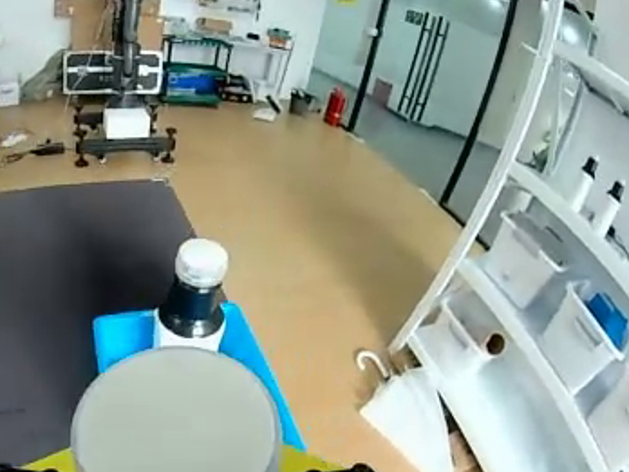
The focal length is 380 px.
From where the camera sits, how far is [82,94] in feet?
9.52

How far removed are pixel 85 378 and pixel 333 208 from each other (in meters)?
2.36

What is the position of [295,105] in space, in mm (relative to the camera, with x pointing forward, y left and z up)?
(4252, 144, 1497)

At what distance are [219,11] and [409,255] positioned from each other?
3.32 meters

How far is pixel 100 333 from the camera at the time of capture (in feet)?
1.09

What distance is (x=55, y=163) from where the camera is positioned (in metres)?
2.08

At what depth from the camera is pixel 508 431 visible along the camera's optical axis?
1303 mm

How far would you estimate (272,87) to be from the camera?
14.611 ft

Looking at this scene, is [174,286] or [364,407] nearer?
[174,286]

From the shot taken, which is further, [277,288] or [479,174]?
[479,174]

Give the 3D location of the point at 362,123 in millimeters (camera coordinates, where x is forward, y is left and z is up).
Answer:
(4255, -599, 1276)

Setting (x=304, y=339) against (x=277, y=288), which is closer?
(x=304, y=339)

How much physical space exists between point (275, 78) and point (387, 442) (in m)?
4.20

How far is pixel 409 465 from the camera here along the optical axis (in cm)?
124.0

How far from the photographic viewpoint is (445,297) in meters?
1.49

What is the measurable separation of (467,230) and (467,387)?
24.51 inches

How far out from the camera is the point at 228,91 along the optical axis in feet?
13.24

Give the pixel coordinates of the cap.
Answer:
(176, 442)
